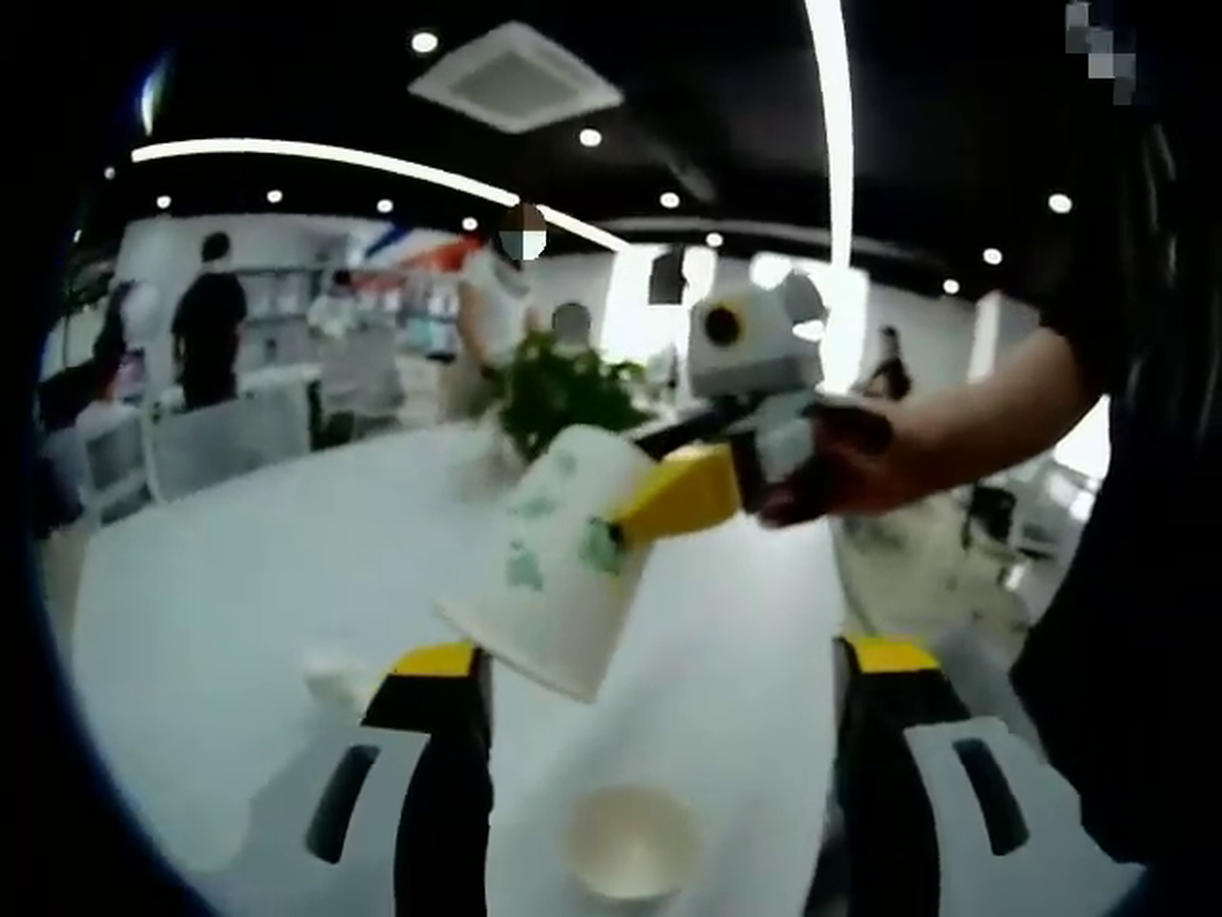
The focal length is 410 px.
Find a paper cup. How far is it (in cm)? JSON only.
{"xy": [545, 610], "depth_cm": 11.7}
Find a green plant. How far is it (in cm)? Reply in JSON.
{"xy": [548, 390], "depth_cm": 70.5}
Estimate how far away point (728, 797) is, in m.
0.255
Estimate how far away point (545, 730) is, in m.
0.303
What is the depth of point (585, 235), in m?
5.079
